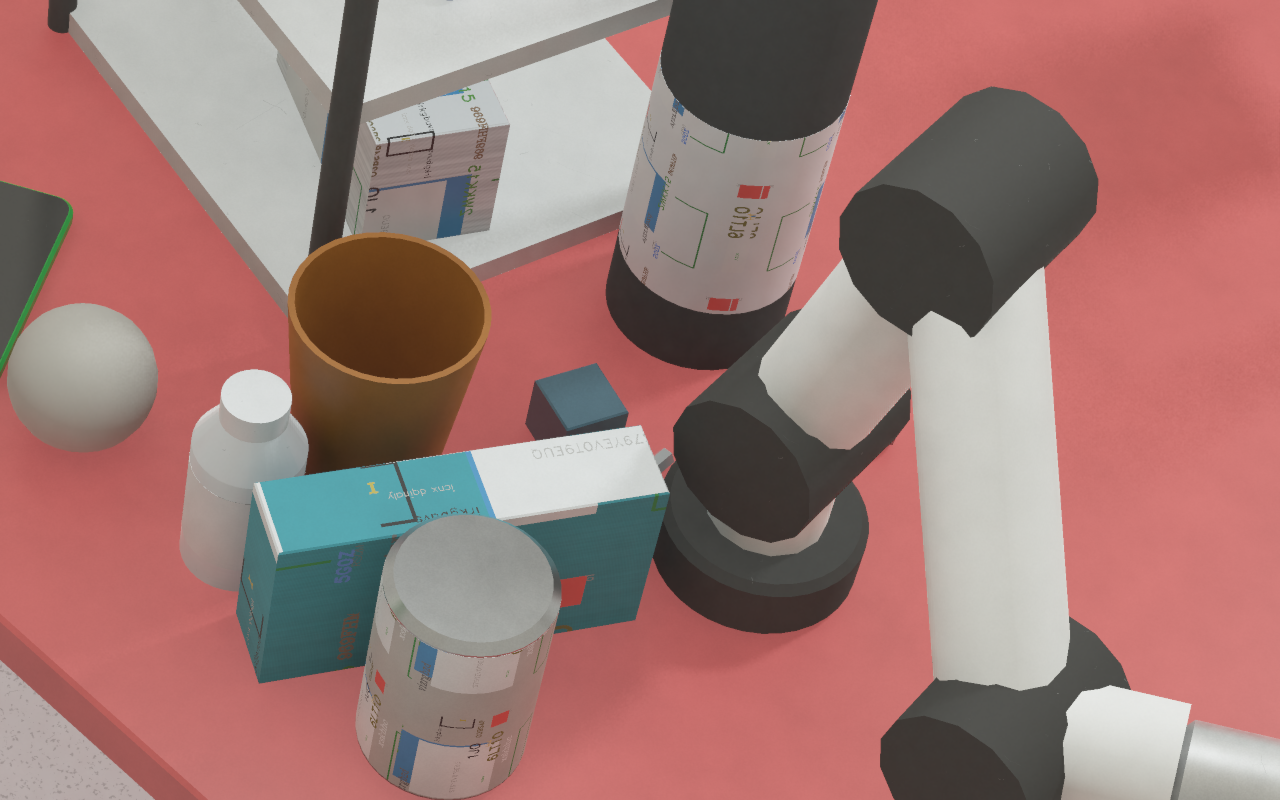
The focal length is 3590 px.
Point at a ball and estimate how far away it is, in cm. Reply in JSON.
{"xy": [82, 377], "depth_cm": 156.6}
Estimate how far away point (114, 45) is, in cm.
176.9
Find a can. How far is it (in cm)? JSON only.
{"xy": [456, 655], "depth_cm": 144.3}
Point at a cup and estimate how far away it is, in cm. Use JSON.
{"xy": [383, 333], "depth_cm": 161.3}
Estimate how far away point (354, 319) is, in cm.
160.4
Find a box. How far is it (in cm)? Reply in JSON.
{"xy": [366, 510], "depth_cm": 150.2}
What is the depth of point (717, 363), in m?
1.709
